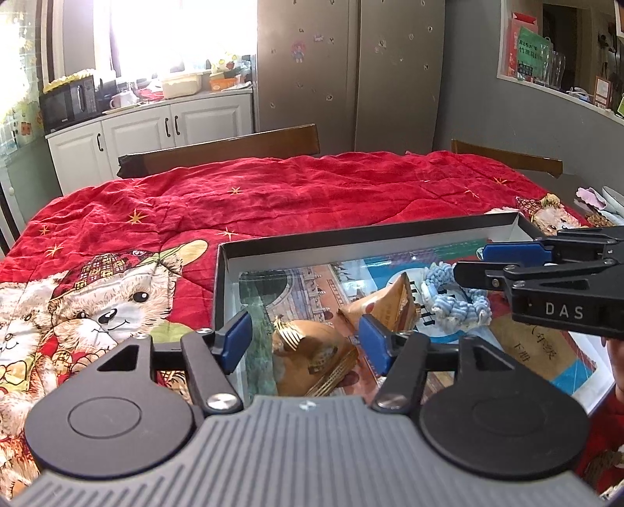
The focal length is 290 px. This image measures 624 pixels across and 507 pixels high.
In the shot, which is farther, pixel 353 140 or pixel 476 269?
pixel 353 140

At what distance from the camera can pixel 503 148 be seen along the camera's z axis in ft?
3.326

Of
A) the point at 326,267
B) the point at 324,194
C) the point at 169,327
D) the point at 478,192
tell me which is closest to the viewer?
the point at 169,327

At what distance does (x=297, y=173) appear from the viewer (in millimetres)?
412

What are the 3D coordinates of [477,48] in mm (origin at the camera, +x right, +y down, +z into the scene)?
(801, -946, 961)

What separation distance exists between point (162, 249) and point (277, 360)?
198 mm

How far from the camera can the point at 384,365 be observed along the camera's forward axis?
9.2 cm

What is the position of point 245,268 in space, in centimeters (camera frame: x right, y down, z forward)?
(-5.0, 1.6, 22.8)

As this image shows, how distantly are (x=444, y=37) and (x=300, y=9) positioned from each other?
0.793 m

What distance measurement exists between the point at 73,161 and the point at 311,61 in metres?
1.527

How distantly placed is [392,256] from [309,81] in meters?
1.134

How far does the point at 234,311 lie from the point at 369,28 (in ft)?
4.418

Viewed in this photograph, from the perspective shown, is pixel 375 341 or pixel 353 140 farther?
pixel 353 140

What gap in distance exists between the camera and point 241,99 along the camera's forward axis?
1415 millimetres

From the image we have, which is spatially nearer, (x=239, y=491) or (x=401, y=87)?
(x=239, y=491)

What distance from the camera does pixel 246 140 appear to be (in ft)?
2.025

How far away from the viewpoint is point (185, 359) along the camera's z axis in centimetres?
8.3

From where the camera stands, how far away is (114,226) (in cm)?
29.9

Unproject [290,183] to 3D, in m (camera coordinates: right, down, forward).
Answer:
(-0.025, -0.090, 0.396)

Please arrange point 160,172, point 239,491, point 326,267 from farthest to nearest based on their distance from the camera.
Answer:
1. point 160,172
2. point 326,267
3. point 239,491

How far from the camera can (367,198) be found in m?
0.356

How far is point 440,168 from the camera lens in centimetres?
46.9

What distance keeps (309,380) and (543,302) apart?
13.0 centimetres
